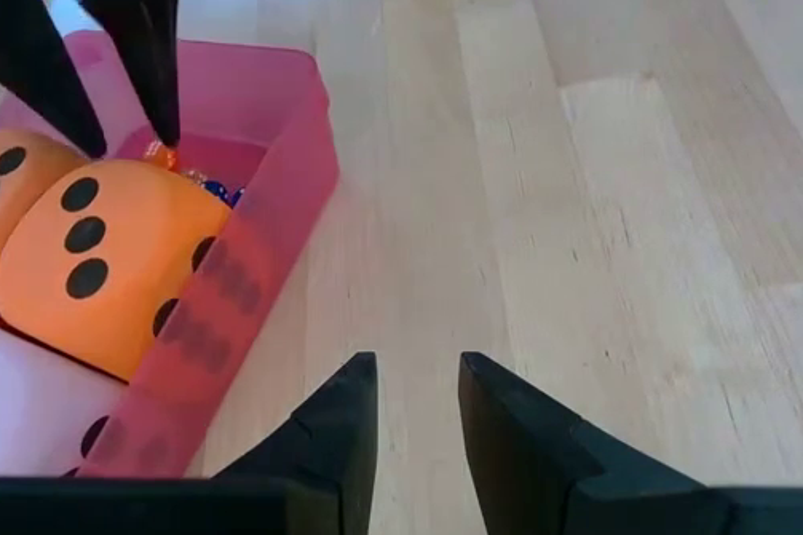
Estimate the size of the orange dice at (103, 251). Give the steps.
True span ≈ 7.8 cm
Edges: (50, 343), (154, 166)
Apparent span = sqrt((154 - 50)^2 + (343 - 166)^2) = 205 px
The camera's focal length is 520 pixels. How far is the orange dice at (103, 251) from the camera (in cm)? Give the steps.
Depth = focal length * true span / apparent span = 520 * 7.8 / 205 = 19.8 cm
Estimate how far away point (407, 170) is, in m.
0.280
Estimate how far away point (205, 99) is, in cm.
29.9
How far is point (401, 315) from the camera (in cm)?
24.2
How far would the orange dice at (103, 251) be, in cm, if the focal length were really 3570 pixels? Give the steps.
Depth = focal length * true span / apparent span = 3570 * 7.8 / 205 = 135.8 cm
